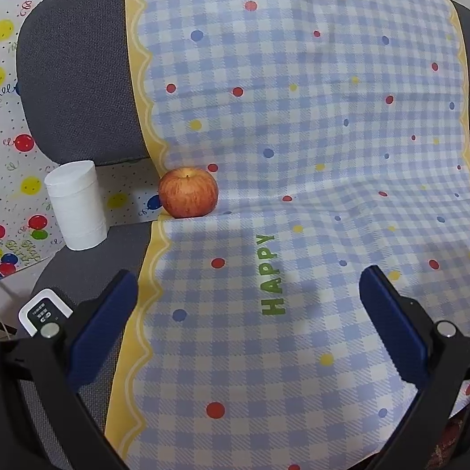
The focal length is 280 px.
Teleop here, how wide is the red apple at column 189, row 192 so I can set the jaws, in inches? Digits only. 3.2
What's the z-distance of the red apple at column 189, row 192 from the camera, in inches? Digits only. 13.7
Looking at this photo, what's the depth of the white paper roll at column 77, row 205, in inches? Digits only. 11.7
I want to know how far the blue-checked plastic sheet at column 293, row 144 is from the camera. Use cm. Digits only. 37.9
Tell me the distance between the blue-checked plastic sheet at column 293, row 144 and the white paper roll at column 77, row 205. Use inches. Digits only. 11.8
